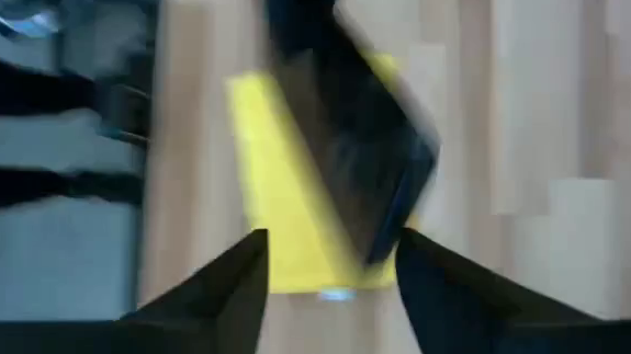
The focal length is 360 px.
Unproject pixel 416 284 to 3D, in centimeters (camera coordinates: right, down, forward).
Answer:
(2.5, 2.7, 9.0)

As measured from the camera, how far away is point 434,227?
1.070 feet

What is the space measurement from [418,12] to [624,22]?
0.173m

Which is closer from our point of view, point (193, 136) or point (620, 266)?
point (620, 266)

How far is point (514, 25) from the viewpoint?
0.337 meters

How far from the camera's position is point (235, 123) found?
37.2 cm

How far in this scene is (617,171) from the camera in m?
0.307

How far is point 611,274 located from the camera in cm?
29.8

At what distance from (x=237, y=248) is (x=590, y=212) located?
1.097 ft

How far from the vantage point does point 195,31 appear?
394 millimetres

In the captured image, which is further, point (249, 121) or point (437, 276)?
point (249, 121)

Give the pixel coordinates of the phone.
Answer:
[353,151]

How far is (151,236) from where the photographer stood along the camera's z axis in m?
0.373

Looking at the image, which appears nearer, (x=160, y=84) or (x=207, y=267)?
(x=207, y=267)

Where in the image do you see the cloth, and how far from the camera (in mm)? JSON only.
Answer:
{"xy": [281, 184], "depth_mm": 331}

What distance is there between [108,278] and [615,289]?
1417mm

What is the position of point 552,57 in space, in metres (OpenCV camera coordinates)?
(0.212, -0.107, 0.328)

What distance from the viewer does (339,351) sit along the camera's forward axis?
32.5 centimetres

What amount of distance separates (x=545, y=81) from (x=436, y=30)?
108mm
